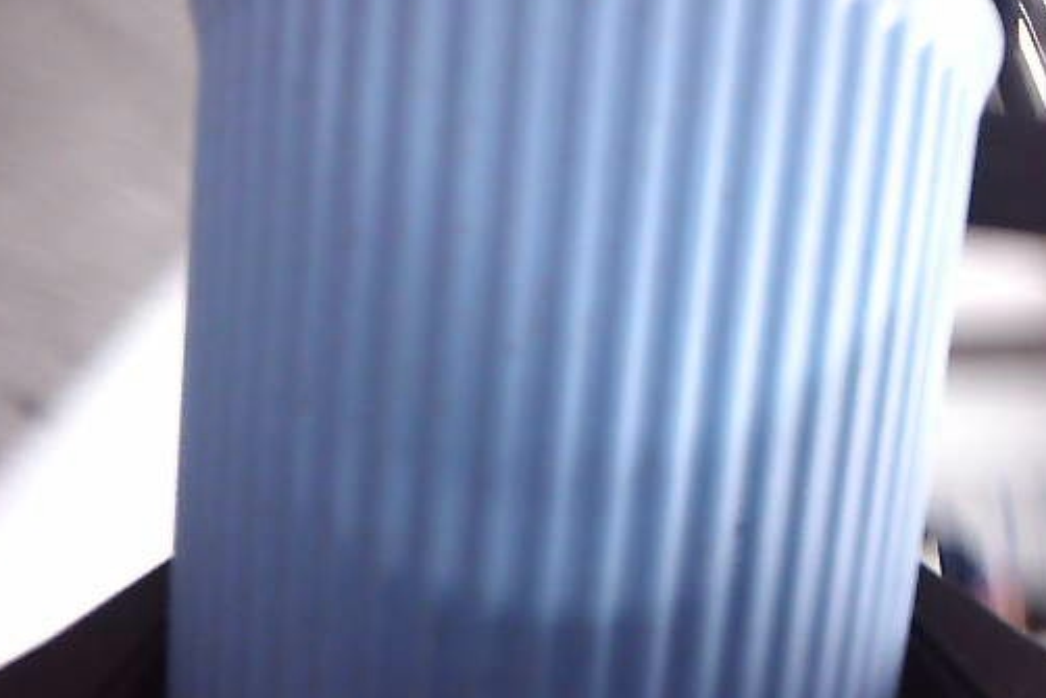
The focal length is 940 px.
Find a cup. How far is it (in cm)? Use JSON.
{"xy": [571, 363], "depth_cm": 6.2}
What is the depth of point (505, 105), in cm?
6.1
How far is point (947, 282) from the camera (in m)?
0.075
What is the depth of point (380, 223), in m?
0.063
